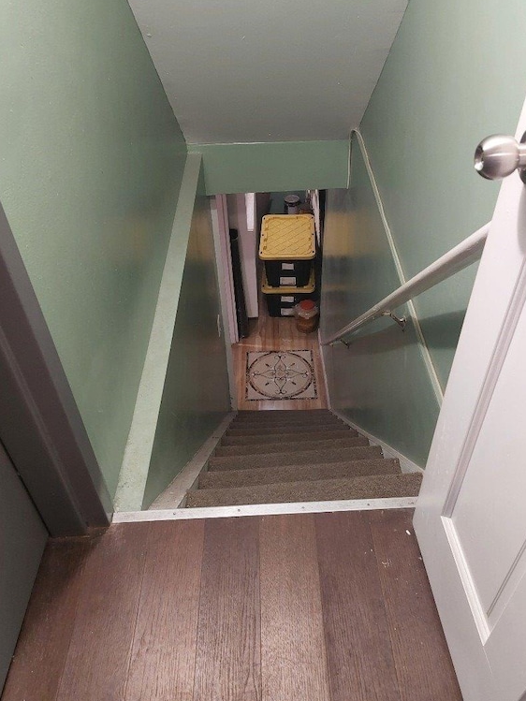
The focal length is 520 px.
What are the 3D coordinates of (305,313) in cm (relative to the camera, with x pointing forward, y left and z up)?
(484, -40, 34)

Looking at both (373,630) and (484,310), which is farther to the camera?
(373,630)

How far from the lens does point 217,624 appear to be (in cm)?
121

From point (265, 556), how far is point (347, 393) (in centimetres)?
213

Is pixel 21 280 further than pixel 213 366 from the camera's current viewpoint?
No

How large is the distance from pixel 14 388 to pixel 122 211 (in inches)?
26.7

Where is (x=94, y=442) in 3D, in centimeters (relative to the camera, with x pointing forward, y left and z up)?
(124, 40, -22)

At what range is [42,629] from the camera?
122 cm

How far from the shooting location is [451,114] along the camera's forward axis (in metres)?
1.30

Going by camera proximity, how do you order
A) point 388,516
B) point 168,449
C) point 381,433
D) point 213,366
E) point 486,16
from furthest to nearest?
point 213,366
point 381,433
point 168,449
point 388,516
point 486,16

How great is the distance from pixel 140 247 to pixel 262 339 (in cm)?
325

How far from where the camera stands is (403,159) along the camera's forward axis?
1.77 meters

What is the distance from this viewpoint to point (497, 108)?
3.43 ft

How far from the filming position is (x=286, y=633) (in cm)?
120

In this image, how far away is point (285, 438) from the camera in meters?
2.97

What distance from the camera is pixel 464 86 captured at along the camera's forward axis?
1210mm

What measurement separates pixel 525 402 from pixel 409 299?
2.87 ft

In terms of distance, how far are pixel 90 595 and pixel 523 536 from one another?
3.27ft

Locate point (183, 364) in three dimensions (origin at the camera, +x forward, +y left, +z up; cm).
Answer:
(219, 33, -6)

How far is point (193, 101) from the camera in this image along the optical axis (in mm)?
2339

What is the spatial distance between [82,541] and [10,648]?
0.27 meters

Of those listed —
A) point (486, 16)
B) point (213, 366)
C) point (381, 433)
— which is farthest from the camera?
point (213, 366)
